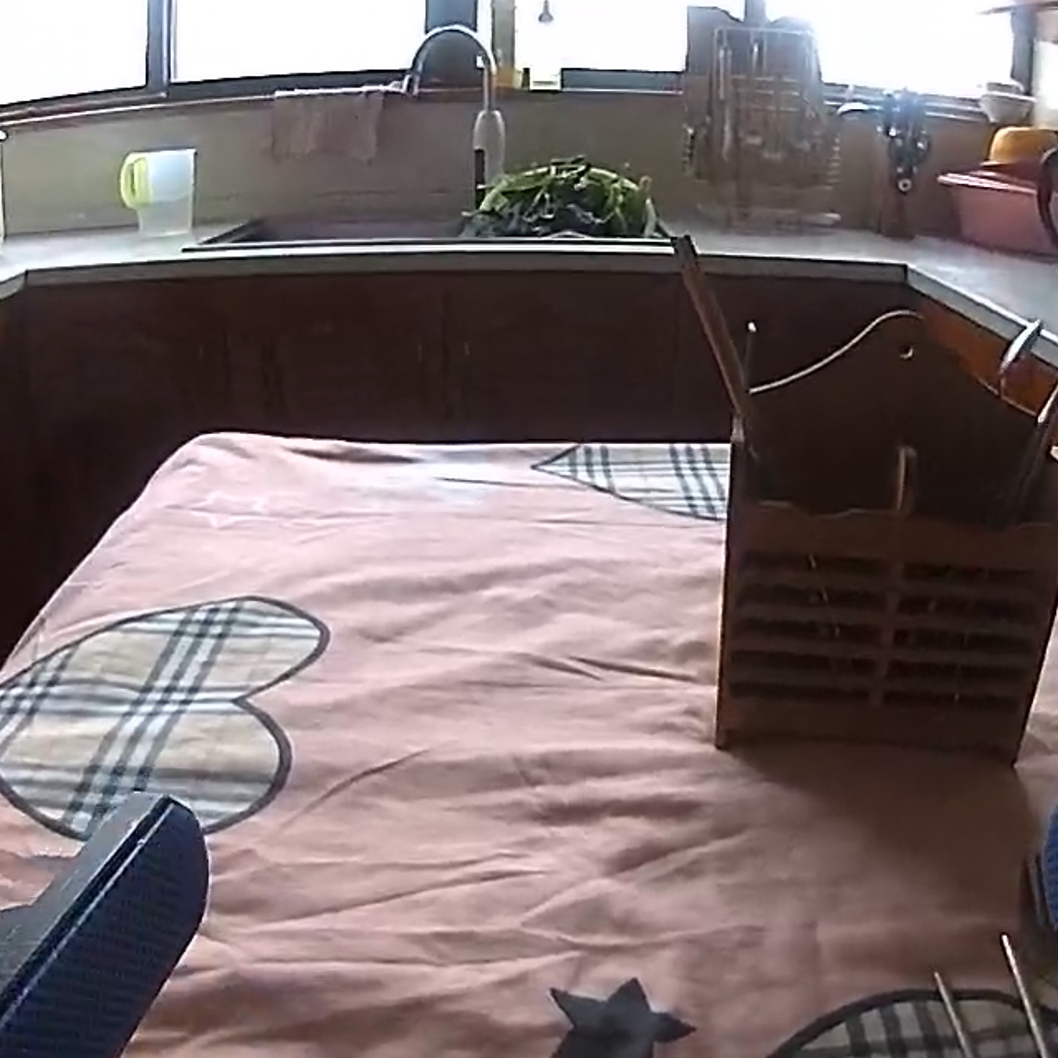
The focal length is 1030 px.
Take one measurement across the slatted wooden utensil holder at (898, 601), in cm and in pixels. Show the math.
Real span ≈ 18.9 cm
Edge pixels: (890, 742), (914, 319)
Apparent span = sqrt((914 - 890)^2 + (742 - 319)^2) = 424 px
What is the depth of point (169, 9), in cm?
196.4
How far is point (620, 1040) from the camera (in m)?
0.286
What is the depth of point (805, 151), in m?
1.832
